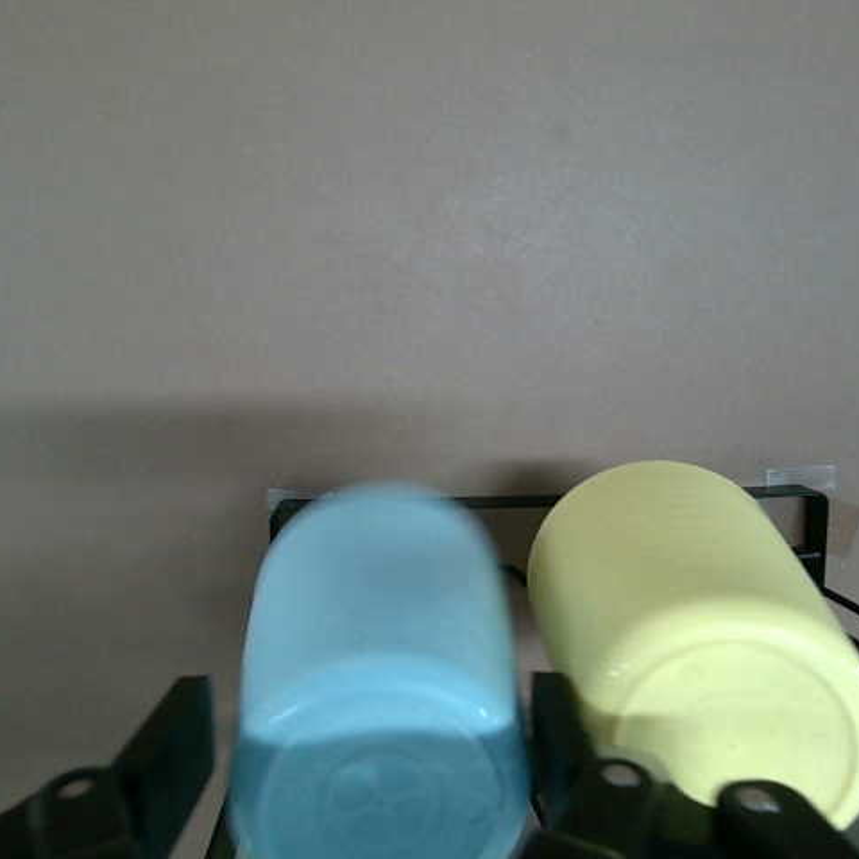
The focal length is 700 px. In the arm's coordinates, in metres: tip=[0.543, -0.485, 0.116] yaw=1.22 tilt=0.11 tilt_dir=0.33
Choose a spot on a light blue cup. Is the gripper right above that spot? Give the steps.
Light blue cup: at (376, 680)
Spot straight below the gripper: (373, 699)
Offset right in the image ~ 0.001 m
Offset up in the image ~ 0.024 m
Image right, in the arm's axes = (cos(yaw), sin(yaw)) = (cos(1.22), sin(1.22)) = (0.344, 0.939)
Image up, in the arm's axes = (-sin(yaw), cos(yaw)) = (-0.939, 0.344)
Move = offset right * image right + offset up * image up = 0.001 * (0.344, 0.939) + 0.024 * (-0.939, 0.344) = (-0.022, 0.009) m
New position = tip + move = (0.543, -0.485) + (-0.022, 0.009) = (0.521, -0.476) m
Length of the move = sqrt((-0.022)**2 + 0.009**2) = 0.024 m
Lined up (within 0.02 m)? 0.024 >= 0.02, so no
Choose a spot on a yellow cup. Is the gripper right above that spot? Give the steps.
Yellow cup: at (698, 627)
Spot straight below the gripper: (373, 699)
Offset right in the image ~ 0.064 m
Offset up in the image ~ 0.029 m
Image right, in the arm's axes = (cos(yaw), sin(yaw)) = (cos(1.22), sin(1.22)) = (0.344, 0.939)
Image up, in the arm's axes = (-sin(yaw), cos(yaw)) = (-0.939, 0.344)
Move = offset right * image right + offset up * image up = 0.064 * (0.344, 0.939) + 0.029 * (-0.939, 0.344) = (-0.005, 0.070) m
New position = tip + move = (0.543, -0.485) + (-0.005, 0.070) = (0.538, -0.415) m
Length of the move = sqrt((-0.005)**2 + 0.070**2) = 0.070 m
Lined up (within 0.02 m)? 0.070 >= 0.02, so no
